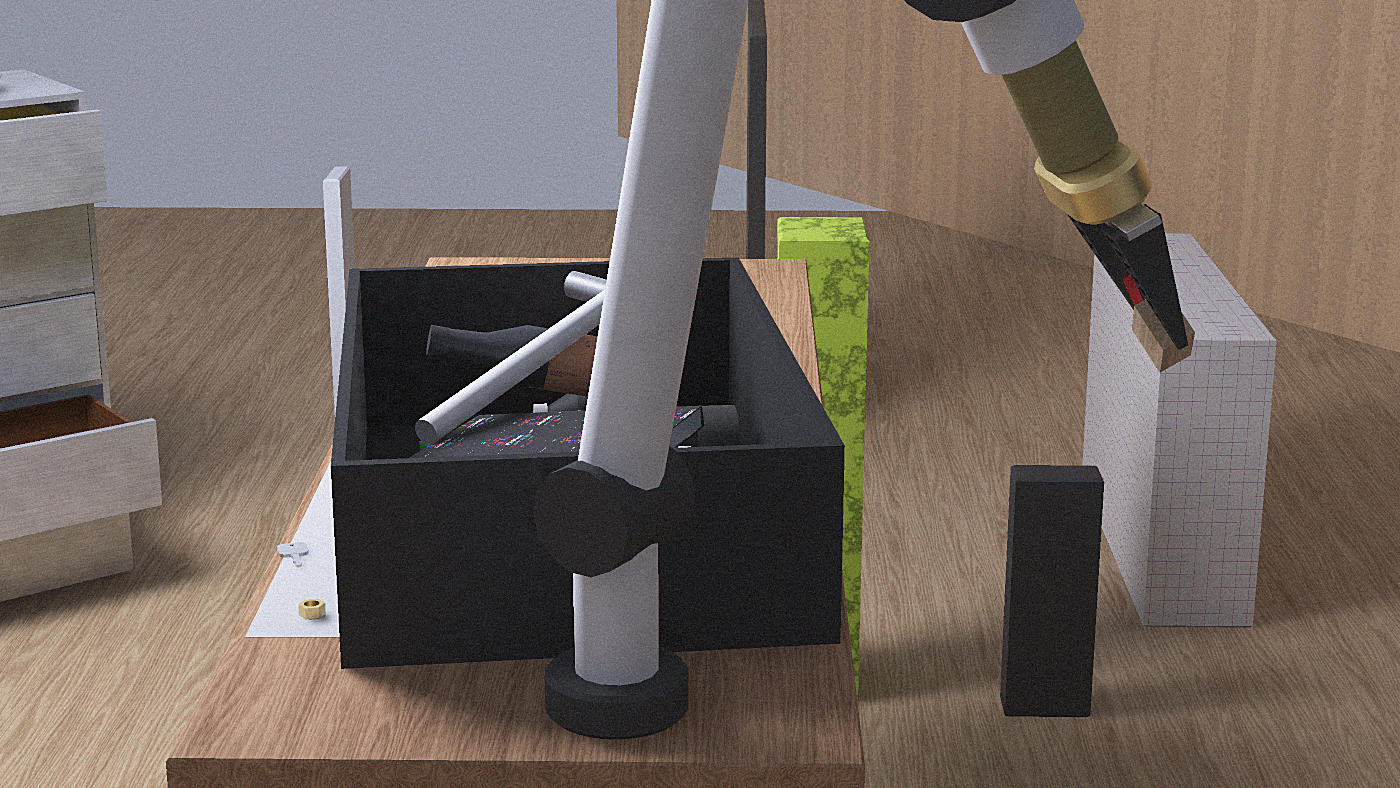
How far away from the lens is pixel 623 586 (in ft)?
5.39

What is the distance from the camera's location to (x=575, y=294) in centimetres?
226.0

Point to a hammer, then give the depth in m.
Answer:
(519, 360), 2.111 m

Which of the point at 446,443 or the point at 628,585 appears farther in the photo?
the point at 446,443

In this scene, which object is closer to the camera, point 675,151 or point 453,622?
point 675,151

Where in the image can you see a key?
(293,551)

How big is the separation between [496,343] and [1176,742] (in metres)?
1.54

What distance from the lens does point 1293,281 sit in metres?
5.41

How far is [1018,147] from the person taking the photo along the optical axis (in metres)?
6.08

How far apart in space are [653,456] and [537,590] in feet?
0.71

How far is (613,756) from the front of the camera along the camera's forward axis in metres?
1.63

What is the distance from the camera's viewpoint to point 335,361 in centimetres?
457.1

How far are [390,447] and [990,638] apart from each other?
1.63 metres

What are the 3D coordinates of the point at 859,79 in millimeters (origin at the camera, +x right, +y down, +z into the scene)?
(465, -916, 6552)

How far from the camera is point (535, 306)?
231.5cm

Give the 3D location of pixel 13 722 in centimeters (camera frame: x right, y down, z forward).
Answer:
(-102.7, 49.2, 336.6)

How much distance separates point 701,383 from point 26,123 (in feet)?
5.48

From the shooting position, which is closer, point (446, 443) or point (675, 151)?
point (675, 151)

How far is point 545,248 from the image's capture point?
6126 mm
